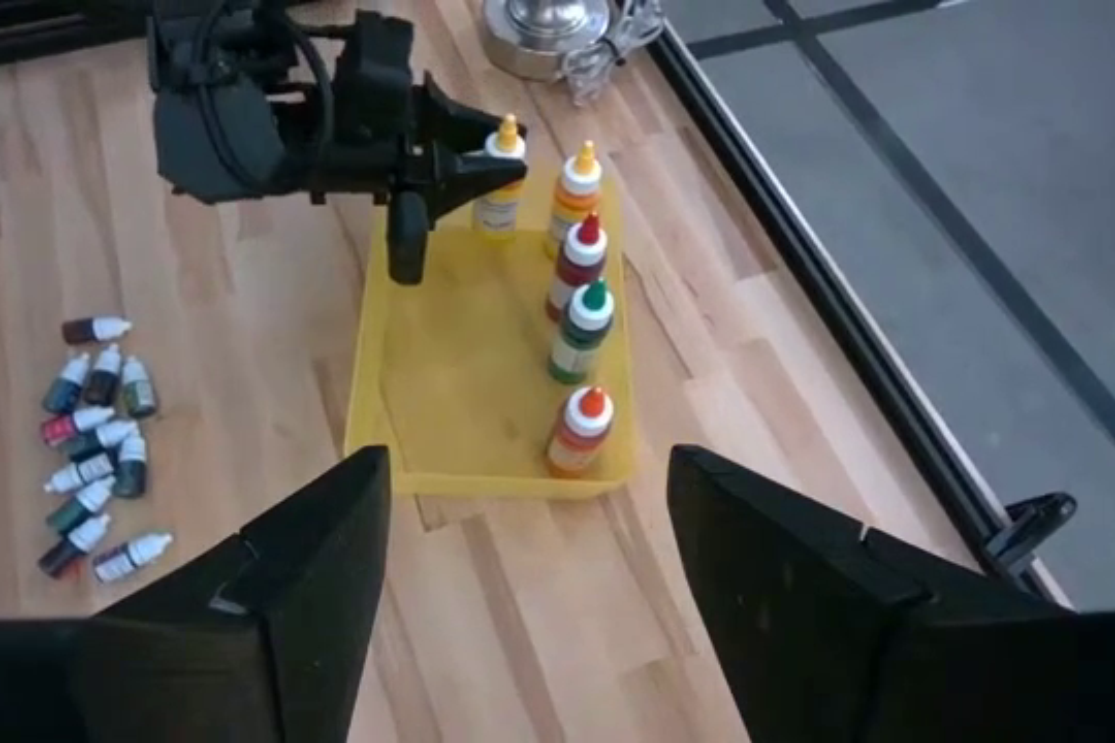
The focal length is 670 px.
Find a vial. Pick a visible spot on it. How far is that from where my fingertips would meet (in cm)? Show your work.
Where the fingertips would meet: pixel (543, 479), depth: about 10.9 cm
Vial: pixel (62, 393), depth: about 48.2 cm
Ahead = object depth - fingertip depth = 48.2 - 10.9 = 37.3 cm
Right of the fingertips: about -31.2 cm
Down from the fingertips: about 0.2 cm
Straight-line distance = sqrt(ahead^2 + right^2 + down^2) = sqrt(37.3^2 + (-31.2)^2 + 0.2^2) = 48.6 cm
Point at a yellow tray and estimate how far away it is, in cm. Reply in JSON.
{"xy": [457, 395], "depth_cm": 51.0}
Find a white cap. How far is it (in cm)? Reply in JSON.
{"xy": [85, 535], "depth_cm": 44.1}
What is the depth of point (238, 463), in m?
0.48
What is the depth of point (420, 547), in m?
0.46
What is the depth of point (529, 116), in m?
0.64
